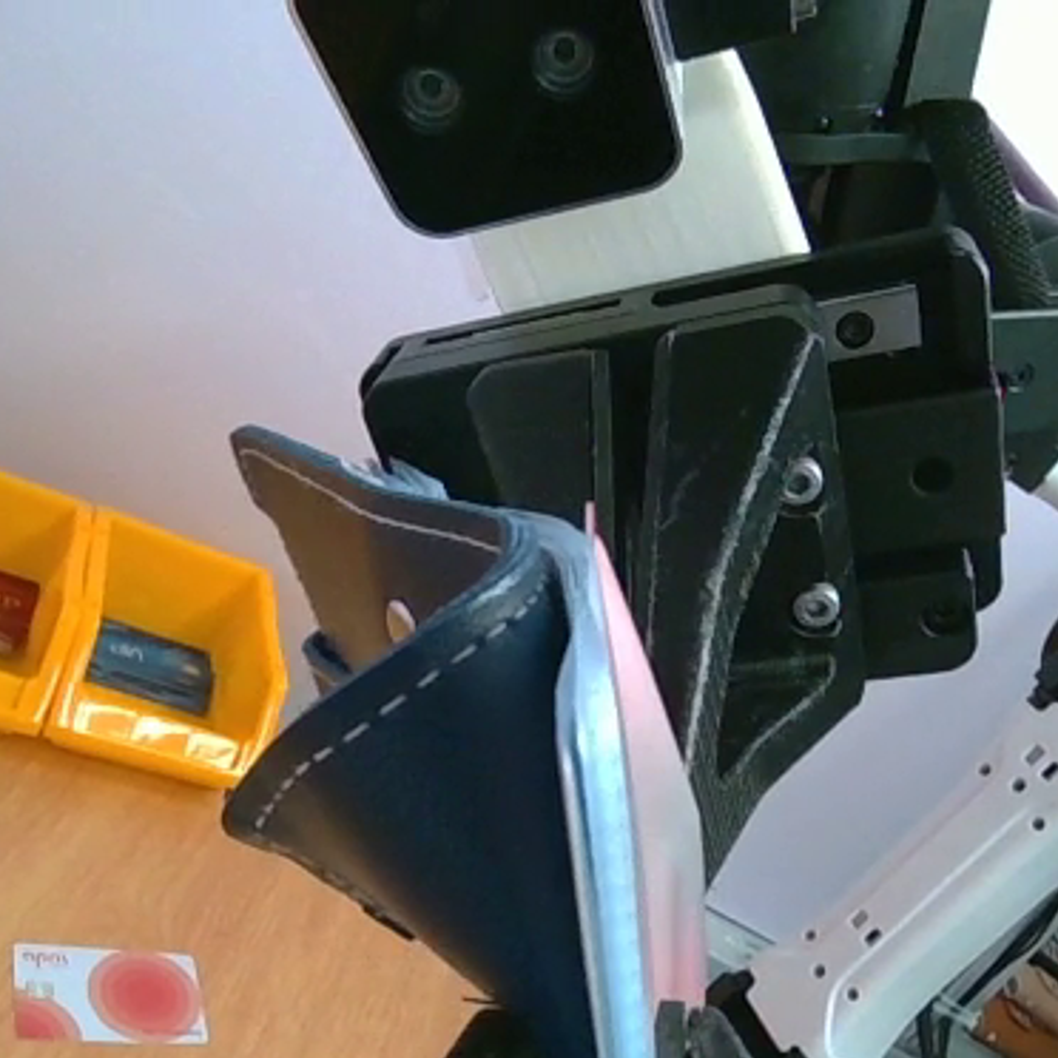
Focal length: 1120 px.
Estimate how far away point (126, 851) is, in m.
0.594
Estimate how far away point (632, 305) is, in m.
0.168
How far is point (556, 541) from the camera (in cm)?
8.7
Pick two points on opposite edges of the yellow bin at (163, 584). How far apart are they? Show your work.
Physical span ≈ 12.0 cm
Opposite edges: (77, 626), (286, 682)
Apparent span = √((286 - 77)² + (682 - 626)²) = 216 px
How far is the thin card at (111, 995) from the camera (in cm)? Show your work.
Physical span ≈ 8.3 cm
Opposite edges: (15, 991), (200, 1000)
Apparent span = √((200 - 15)² + (1000 - 991)²) = 185 px
Distance from the camera = focal length × physical span / apparent span = 1120 × 8.3 / 185 = 50.2 cm
